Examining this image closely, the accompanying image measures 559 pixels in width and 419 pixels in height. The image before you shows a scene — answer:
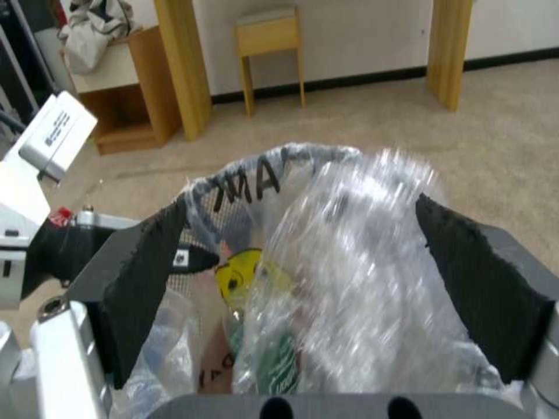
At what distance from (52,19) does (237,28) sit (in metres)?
1.733

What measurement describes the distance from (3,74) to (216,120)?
154.8cm

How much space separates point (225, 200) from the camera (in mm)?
270

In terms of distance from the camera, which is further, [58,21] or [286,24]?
[58,21]

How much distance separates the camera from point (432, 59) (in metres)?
1.519

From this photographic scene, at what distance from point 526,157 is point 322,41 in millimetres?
1137

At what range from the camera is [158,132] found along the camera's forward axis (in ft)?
5.051

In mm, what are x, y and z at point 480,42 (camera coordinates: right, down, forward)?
(1122, -698, 1596)

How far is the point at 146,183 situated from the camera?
4.298ft

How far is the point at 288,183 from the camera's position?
0.851 feet

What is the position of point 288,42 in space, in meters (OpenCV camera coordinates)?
(0.041, -0.664, 1.515)

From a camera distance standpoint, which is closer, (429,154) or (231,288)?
(231,288)

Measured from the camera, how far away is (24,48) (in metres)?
2.185

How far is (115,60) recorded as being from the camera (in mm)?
1382

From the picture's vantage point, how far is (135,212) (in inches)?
45.01

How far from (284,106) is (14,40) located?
2.117 metres

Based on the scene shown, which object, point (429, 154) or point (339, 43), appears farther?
point (339, 43)

